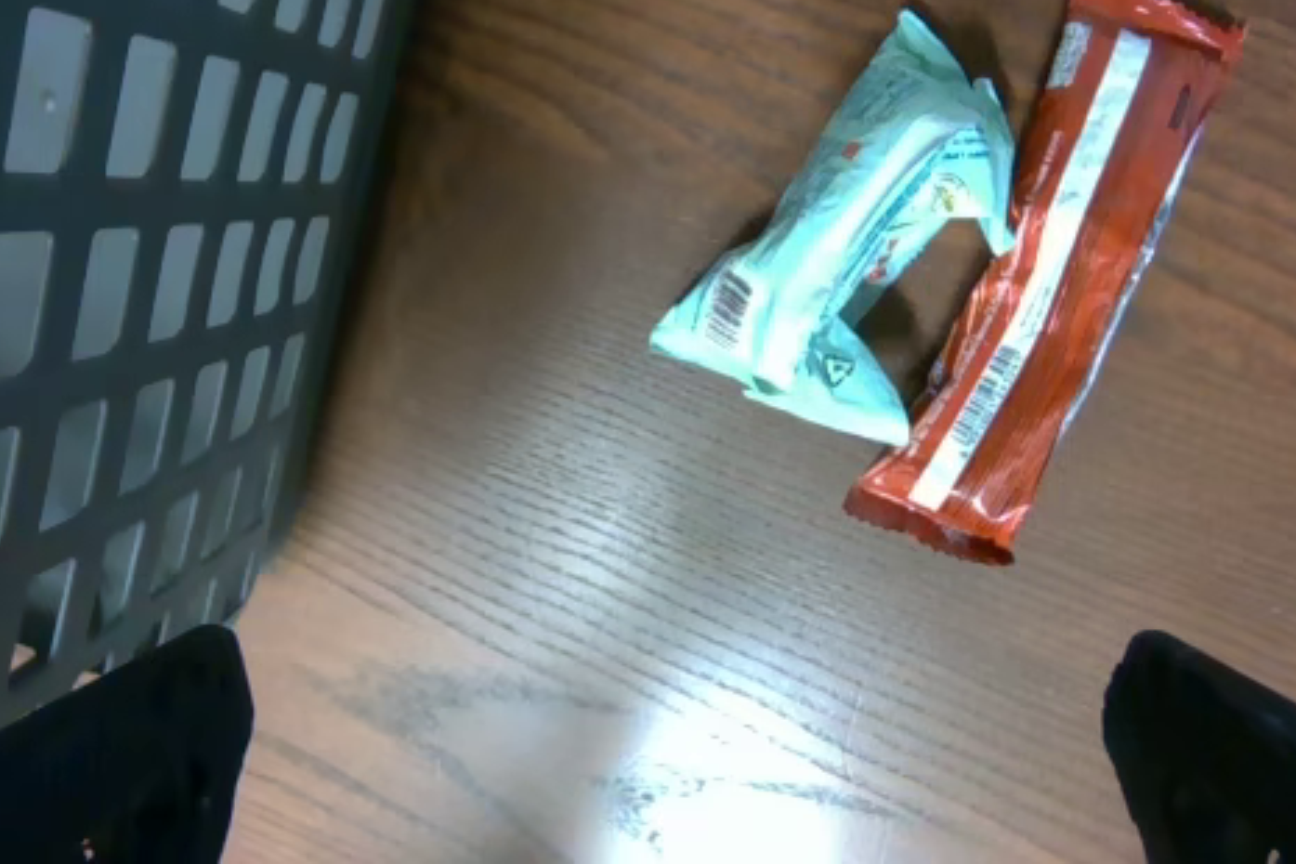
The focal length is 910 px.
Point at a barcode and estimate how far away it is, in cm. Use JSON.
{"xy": [728, 291], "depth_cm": 26.1}
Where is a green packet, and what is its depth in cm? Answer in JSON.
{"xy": [907, 165], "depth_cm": 23.9}
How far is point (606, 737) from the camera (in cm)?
32.7
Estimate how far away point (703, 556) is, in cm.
31.2
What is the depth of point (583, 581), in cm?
32.0
